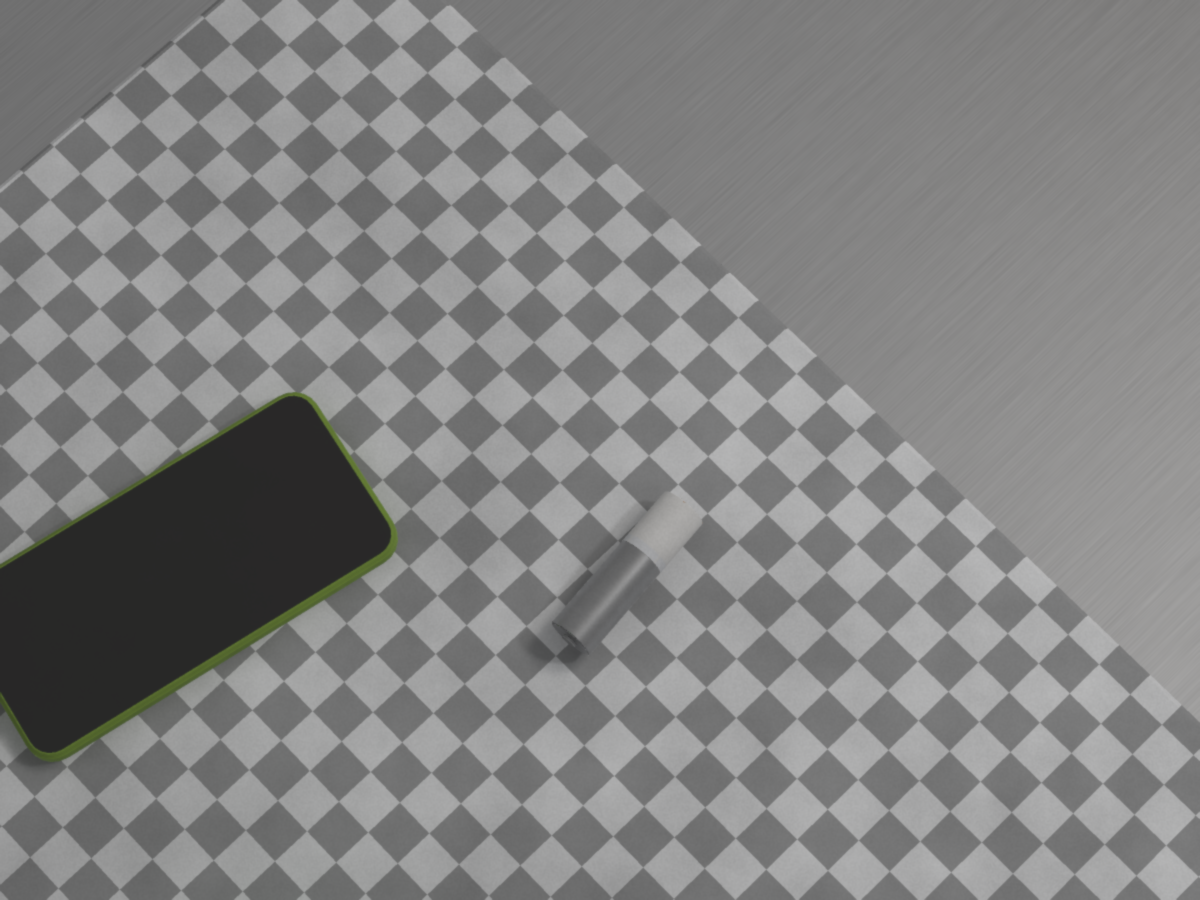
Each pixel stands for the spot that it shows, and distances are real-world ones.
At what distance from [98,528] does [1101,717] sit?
374 mm

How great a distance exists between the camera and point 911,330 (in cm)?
199.5

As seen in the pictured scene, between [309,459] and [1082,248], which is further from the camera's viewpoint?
[1082,248]

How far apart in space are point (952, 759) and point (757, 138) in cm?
100.0

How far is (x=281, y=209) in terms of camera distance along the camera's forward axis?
1156 mm

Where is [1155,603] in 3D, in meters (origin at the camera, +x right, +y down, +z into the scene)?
(0.358, 0.099, 1.939)

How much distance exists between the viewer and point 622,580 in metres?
1.092

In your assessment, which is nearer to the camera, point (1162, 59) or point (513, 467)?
point (513, 467)

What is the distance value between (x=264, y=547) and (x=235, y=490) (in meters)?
0.025

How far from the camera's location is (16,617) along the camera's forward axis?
110.1 centimetres

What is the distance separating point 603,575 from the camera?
1094mm

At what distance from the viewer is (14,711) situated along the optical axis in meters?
1.090

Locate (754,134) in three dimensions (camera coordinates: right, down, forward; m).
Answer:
(0.105, -0.213, 2.037)

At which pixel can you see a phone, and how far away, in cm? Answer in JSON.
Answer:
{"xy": [182, 574], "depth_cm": 110.5}

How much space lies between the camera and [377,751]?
3.587 feet

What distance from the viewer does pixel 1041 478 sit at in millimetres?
1964

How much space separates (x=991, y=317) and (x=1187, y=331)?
0.425ft
